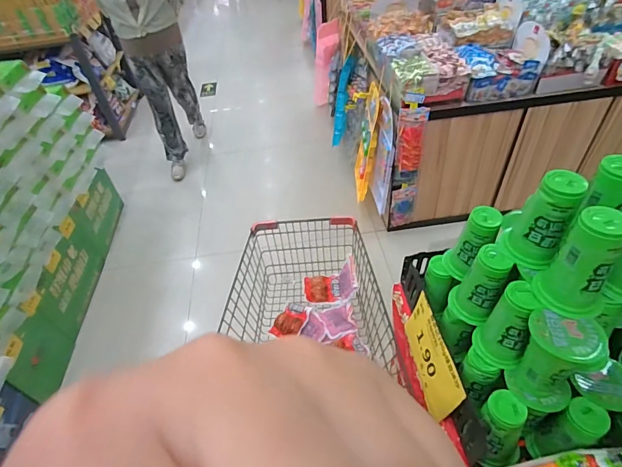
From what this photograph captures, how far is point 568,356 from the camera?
49.9 cm

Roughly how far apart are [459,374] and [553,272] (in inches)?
10.28

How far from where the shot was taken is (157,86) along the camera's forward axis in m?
2.189

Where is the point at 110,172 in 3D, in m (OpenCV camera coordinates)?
(-1.255, -0.382, 2.350)

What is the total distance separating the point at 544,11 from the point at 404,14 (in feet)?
1.920

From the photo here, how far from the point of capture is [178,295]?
5.958 ft

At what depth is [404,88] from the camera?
1529mm

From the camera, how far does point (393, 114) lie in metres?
1.615

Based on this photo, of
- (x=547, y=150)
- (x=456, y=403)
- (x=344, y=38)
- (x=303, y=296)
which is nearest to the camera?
(x=456, y=403)

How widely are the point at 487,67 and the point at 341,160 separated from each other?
0.998 m

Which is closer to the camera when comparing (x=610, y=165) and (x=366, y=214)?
(x=610, y=165)

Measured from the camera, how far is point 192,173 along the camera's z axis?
2.457m

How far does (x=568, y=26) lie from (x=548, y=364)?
1.666 meters

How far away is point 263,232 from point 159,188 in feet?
4.835

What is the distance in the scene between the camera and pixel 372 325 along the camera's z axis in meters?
1.066

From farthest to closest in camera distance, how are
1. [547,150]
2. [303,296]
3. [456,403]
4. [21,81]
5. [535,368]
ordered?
[547,150] > [21,81] > [303,296] > [456,403] > [535,368]

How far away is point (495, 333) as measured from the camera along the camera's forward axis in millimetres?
616

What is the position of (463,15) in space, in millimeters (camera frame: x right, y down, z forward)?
(671, -961, 1683)

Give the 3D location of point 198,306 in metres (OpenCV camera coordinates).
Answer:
(-0.531, 0.341, 1.785)

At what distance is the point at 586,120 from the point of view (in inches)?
66.18

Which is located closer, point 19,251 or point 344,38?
point 19,251

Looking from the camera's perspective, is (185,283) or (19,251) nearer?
(19,251)

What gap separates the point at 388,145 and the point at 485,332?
118.1 cm
